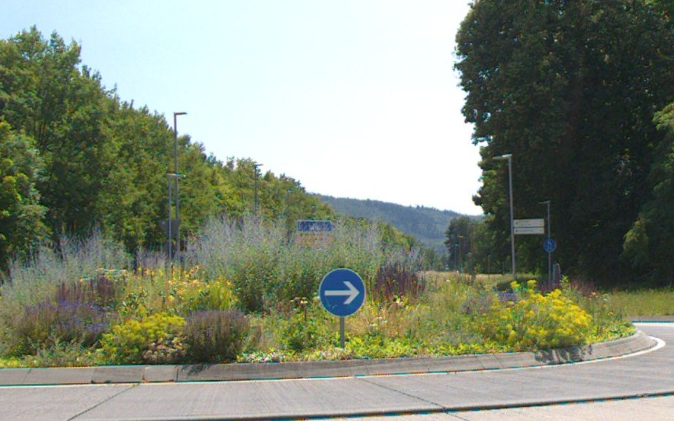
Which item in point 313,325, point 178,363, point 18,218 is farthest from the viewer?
point 18,218

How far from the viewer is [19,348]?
53.1ft

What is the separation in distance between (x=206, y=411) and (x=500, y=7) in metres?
55.2

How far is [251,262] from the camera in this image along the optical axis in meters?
19.4

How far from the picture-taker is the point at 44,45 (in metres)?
82.7

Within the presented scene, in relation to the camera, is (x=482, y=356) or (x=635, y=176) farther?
(x=635, y=176)

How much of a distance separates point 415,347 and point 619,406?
414cm

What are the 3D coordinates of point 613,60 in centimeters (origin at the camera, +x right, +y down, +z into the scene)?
(1322, -692, 6016)

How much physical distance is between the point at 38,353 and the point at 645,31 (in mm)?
49066

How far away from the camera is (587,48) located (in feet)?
207

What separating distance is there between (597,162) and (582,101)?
309cm

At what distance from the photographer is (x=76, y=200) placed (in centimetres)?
7668

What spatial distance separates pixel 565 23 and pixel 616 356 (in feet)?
149

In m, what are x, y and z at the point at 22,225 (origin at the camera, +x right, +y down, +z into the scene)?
(-15.81, 0.73, 66.96)

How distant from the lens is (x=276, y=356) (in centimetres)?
1495

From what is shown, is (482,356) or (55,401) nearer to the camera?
(55,401)

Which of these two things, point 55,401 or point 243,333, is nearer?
point 55,401

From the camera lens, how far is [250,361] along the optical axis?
1494 cm

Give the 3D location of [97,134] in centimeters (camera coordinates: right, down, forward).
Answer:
(-1405, -427, 7799)

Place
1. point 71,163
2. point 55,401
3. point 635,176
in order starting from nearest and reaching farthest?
point 55,401, point 635,176, point 71,163

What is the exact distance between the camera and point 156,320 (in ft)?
51.2

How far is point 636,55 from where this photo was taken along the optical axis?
60.1m

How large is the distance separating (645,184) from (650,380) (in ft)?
166
